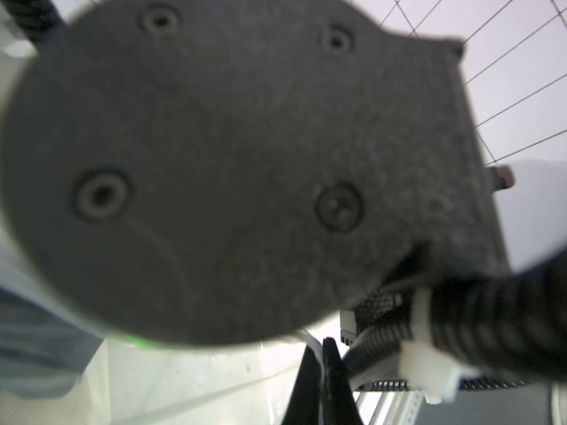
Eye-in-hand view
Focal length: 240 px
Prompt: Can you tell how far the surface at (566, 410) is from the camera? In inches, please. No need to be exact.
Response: 16 inches

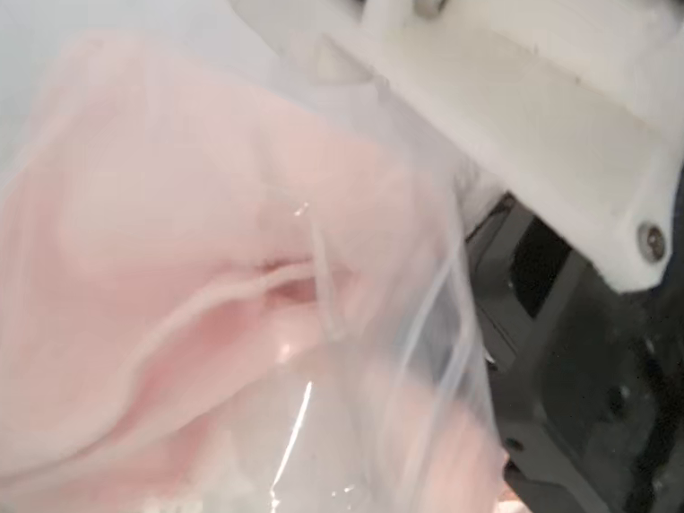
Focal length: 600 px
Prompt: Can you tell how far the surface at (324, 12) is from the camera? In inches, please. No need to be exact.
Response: 4 inches

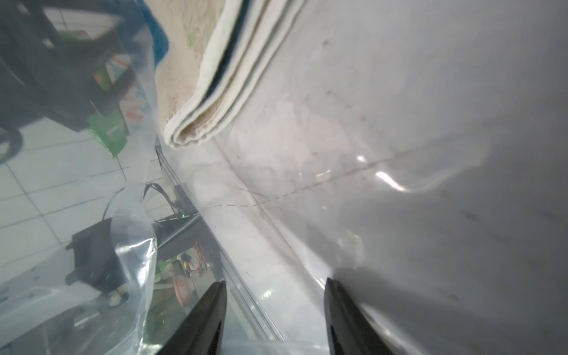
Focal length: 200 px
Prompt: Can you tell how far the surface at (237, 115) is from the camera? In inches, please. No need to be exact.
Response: 4 inches

